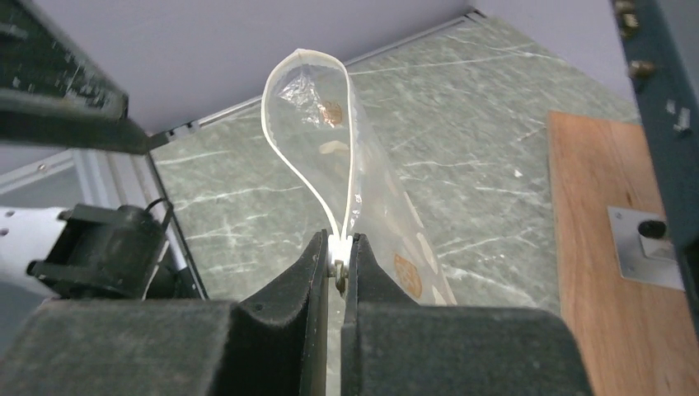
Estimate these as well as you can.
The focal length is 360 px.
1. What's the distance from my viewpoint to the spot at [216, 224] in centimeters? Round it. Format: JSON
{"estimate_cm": 46}
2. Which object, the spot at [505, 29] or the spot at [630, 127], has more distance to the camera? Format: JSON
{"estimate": "spot at [505, 29]"}
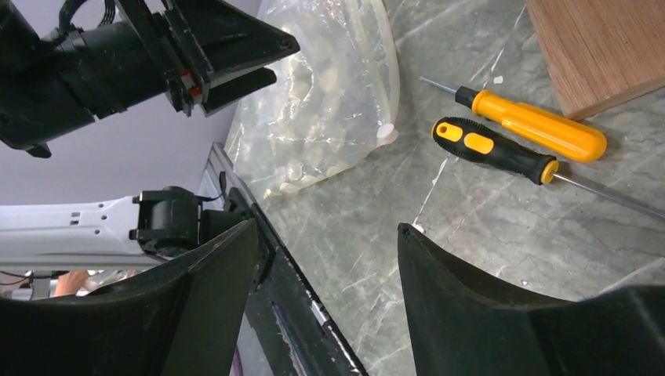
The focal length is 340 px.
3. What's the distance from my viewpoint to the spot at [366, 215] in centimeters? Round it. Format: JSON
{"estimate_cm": 32}
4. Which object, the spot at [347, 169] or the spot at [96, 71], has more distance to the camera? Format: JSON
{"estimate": "spot at [347, 169]"}
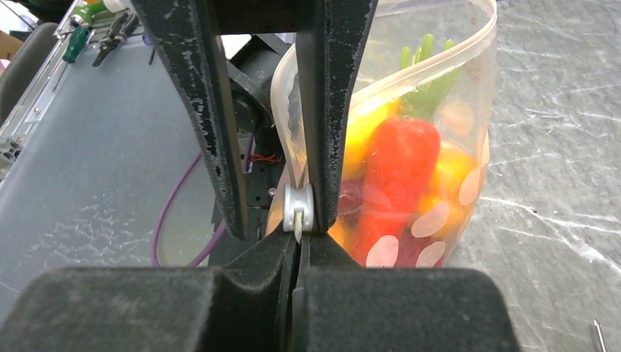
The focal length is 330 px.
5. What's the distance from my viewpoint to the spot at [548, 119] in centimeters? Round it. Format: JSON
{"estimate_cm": 38}
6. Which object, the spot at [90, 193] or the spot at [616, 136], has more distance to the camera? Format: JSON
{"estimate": "spot at [90, 193]"}
